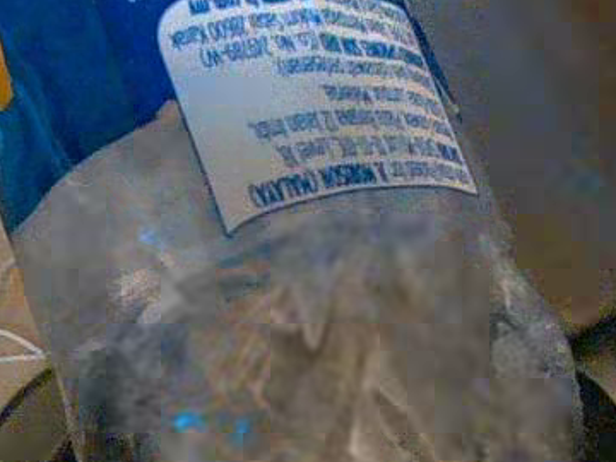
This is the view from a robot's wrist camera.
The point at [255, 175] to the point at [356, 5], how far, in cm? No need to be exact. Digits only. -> 2
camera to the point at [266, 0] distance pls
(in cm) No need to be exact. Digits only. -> 7
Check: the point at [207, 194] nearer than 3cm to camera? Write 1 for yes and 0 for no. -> 0
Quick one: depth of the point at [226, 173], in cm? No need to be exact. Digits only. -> 6
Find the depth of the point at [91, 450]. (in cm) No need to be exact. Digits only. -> 7
